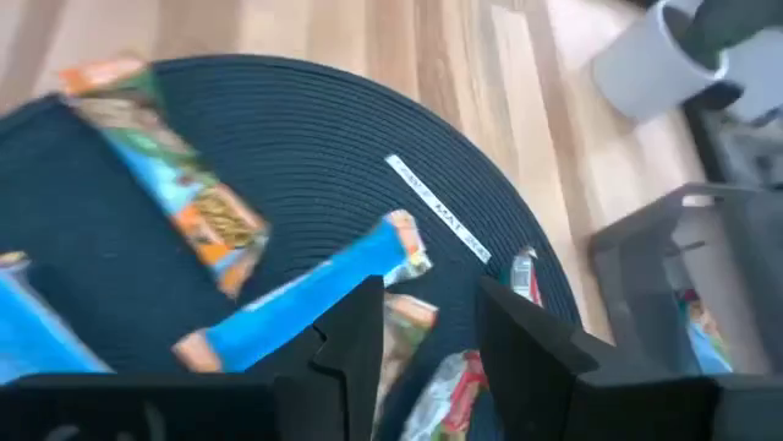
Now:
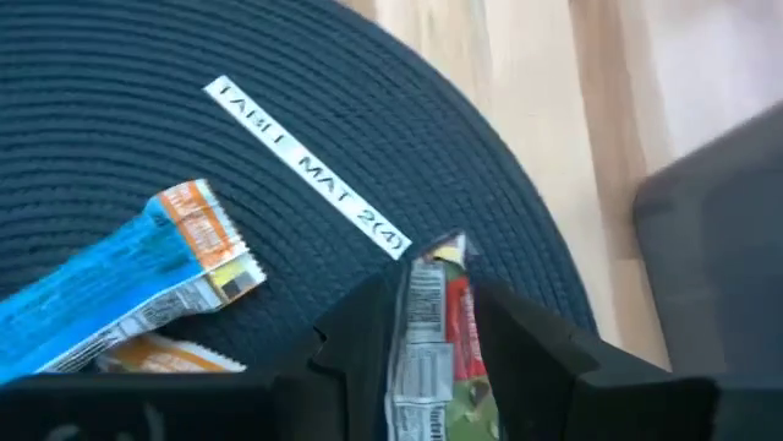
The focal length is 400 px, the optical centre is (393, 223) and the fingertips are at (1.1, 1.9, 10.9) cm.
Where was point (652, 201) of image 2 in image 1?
[600, 244]
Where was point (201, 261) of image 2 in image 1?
[408, 251]
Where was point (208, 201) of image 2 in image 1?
[410, 221]
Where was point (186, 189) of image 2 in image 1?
[400, 213]
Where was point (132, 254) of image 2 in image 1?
[383, 244]
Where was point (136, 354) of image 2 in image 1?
[384, 298]
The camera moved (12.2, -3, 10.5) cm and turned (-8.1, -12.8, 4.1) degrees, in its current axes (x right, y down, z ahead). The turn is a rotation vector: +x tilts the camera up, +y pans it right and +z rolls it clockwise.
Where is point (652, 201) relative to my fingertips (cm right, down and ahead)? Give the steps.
Same point in image 1: (600, 244)
Lens distortion: small
Corrected for the turn = (600, 244) rotated by (8.1, 12.8, -4.1) degrees = (731, 165)
Shift in x = 731 - 652 = 79 px
Pixels from centre = 731 - 393 = 338 px
Depth = (focal length * move right - pixels from centre * move ahead) / shift = (400 * 12.2 - 338 * 10.5) / 79 = (4880 - 3549) / 79 = 1331 / 79 = 16.8 cm
Right of the camera = (x - centre x) * depth / focal length = (652 - 393) * 16.8 / 400 = 10.9 cm
Down from the camera = (y - centre y) * depth / focal length = (201 - 223) * 16.8 / 400 = -0.9 cm
From the fingertips = (right, down, depth) - fingertips = (10.9, -0.9, 16.8) - (1.1, 1.9, 10.9) = (9.8, -2.8, 5.9) cm
Would the fingertips close on that exact spot? no
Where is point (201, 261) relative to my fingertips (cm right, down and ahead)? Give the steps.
Same point in image 1: (408, 251)
Lens distortion: small
Corrected for the turn = (408, 251) rotated by (8.1, 12.8, -4.1) degrees = (500, 190)
Shift in x = 500 - 201 = 299 px
Pixels from centre = 500 - 393 = 107 px
Depth = (focal length * move right - pixels from centre * move ahead) / shift = (400 * 12.2 - 107 * 10.5) / 299 = (4880 - 1123.5) / 299 = 3756.5 / 299 = 12.6 cm
Right of the camera = (x - centre x) * depth / focal length = (201 - 393) * 12.6 / 400 = -6.0 cm
Down from the camera = (y - centre y) * depth / focal length = (261 - 223) * 12.6 / 400 = 1.2 cm
From the fingertips = (right, down, depth) - fingertips = (-6.0, 1.2, 12.6) - (1.1, 1.9, 10.9) = (-7.1, -0.7, 1.7) cm
Would the fingertips close on that exact spot? no
